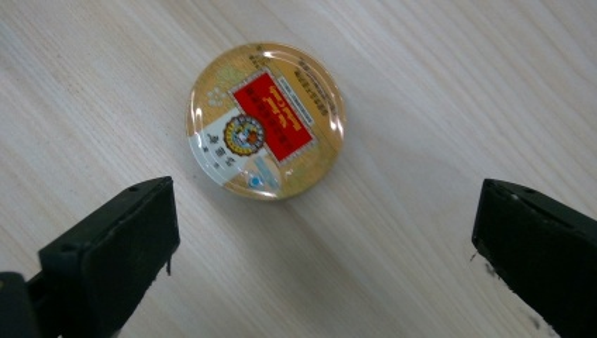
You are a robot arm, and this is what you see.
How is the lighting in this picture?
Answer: The lighting is soft and a bit dim, with a darker shadowed area toward the bottom.
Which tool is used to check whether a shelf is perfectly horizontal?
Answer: A spirit level
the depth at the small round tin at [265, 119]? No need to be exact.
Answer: Roughly 13 centimeters.
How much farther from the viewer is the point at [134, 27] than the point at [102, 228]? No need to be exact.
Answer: Roughly 9 centimeters.
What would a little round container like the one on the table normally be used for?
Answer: Holding small items such as lozenges
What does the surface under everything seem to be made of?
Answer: Pale wood or wood-look laminate
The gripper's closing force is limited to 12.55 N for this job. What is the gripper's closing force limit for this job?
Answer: The closing force limit is 12.55 N.
